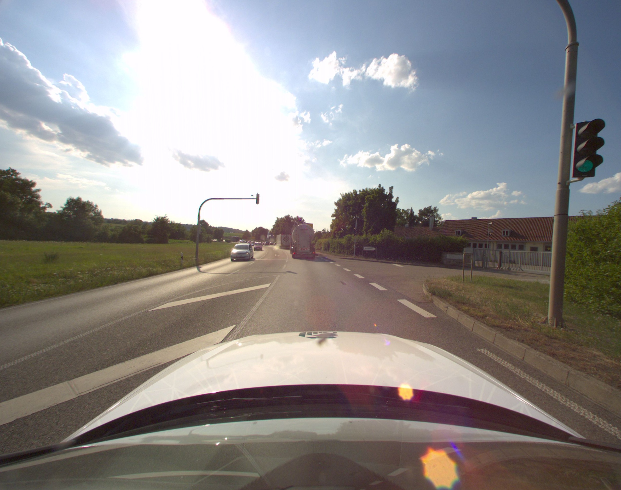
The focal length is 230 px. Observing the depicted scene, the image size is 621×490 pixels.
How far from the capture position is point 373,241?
27.0 meters

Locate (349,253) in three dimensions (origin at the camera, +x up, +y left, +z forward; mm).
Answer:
(-1213, -4396, 29106)

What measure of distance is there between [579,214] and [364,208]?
978 inches

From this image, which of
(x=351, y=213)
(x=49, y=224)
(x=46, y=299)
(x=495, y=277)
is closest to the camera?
(x=46, y=299)

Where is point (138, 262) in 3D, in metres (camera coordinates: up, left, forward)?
(-1.14, 10.66, 14.03)

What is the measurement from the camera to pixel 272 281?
9827mm

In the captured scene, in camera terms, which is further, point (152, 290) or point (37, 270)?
point (37, 270)

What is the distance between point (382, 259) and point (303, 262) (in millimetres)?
9418

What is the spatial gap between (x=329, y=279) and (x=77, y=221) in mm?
61719

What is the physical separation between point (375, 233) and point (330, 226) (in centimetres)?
1195

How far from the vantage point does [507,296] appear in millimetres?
5788

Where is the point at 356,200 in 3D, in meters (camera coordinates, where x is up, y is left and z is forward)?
(6.92, -6.74, 37.34)

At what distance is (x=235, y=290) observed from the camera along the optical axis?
26.0ft

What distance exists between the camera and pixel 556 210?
156 inches

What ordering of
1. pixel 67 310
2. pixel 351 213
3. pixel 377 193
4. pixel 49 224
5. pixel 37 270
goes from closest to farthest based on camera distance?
1. pixel 67 310
2. pixel 37 270
3. pixel 377 193
4. pixel 351 213
5. pixel 49 224

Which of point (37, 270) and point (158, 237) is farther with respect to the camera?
point (158, 237)

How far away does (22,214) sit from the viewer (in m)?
43.4

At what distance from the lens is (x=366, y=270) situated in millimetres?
13955

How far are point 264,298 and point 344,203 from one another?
33898 mm

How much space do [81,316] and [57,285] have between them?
14.0ft

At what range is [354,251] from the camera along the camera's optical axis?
28.5 m

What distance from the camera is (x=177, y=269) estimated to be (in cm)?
1478

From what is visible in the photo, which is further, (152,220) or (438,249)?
(152,220)
